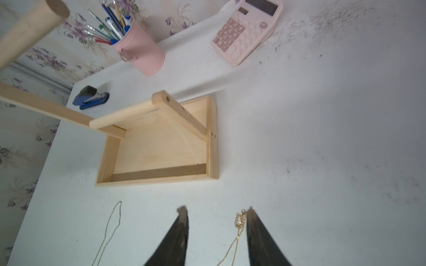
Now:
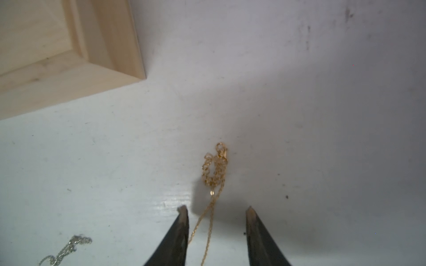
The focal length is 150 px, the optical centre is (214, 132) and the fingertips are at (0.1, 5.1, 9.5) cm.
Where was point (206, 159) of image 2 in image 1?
[237, 215]
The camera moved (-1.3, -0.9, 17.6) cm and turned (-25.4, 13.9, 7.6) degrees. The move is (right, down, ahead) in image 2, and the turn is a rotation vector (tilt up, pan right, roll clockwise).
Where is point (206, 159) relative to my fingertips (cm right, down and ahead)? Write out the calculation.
Same point in image 1: (237, 215)
Lens distortion: small, but non-square pixels can throw off triangulation
Depth ~ 9.9 cm
Right of the camera = (x - centre x) * depth / focal length = (206 - 214) * 9.9 / 150 = -0.5 cm
Down from the camera = (y - centre y) * depth / focal length = (159 - 132) * 9.9 / 150 = 1.8 cm
Offset = (right, down, depth) - fingertips = (-0.5, 1.8, 9.9) - (0.1, 5.1, 9.5) = (-0.6, -3.3, 0.4) cm
Between the fingers? no
